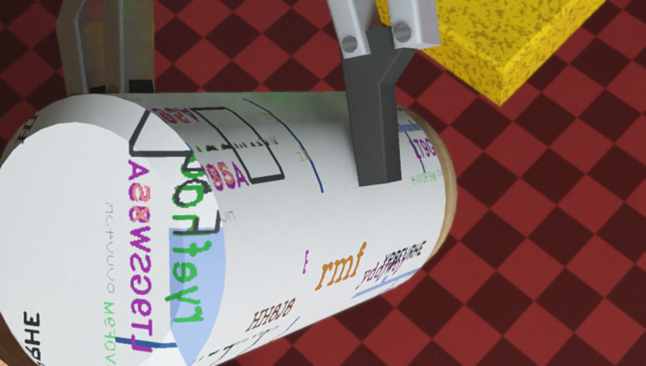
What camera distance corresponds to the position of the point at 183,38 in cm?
142.7

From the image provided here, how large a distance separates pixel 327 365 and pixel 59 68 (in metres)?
0.574

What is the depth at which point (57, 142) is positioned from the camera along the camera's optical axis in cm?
22.2

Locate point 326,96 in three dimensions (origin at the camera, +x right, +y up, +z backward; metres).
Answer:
(0.001, 0.026, -0.302)

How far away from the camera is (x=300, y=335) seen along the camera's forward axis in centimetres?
121.4

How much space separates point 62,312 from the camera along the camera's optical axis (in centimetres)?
22.5

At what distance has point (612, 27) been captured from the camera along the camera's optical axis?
4.509 ft

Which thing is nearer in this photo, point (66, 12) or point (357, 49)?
point (357, 49)

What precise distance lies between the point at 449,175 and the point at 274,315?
11.4cm

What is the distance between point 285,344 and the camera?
3.973ft

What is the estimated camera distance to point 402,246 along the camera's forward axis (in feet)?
0.979

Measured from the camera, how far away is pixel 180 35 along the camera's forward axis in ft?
4.693

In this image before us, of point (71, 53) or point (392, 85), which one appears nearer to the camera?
point (392, 85)

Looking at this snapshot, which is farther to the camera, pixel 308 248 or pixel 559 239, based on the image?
pixel 559 239

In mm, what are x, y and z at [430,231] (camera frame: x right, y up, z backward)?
(33, -15, -316)

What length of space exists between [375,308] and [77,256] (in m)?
1.016

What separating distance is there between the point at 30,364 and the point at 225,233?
0.177 meters
